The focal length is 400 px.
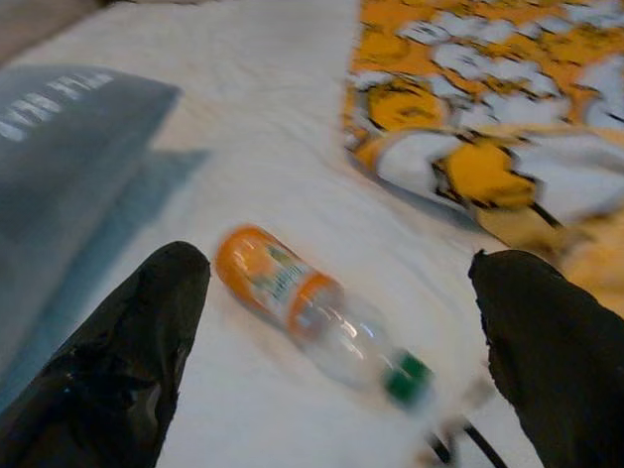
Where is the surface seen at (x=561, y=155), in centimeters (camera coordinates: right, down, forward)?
(21.2, -6.7, 34.8)

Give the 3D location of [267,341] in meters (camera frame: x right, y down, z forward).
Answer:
(-0.035, 0.083, 0.316)

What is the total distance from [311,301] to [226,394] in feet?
0.29

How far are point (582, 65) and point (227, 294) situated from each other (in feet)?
1.94

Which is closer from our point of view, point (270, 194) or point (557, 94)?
point (270, 194)

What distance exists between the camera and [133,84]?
407 mm

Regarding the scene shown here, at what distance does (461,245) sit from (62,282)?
36.4cm

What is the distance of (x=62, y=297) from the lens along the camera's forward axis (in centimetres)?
35.8

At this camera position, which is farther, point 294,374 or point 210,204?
point 210,204

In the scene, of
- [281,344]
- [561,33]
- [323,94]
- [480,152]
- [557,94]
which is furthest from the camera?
[561,33]

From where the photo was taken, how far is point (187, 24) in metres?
0.89

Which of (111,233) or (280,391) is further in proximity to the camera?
(111,233)

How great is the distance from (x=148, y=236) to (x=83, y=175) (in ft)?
0.30

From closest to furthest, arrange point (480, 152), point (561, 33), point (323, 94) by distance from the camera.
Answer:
point (480, 152) < point (323, 94) < point (561, 33)

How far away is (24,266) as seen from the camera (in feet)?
0.94

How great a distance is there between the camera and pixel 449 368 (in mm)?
287

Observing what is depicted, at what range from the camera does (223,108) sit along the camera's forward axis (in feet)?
1.97

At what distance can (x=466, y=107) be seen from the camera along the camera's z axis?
517 mm

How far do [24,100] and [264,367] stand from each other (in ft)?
0.94

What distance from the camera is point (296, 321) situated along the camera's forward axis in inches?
11.18

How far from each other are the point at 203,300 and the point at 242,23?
0.91m

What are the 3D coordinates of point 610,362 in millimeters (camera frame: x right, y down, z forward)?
(44, 19, 61)

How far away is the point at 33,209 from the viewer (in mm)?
296
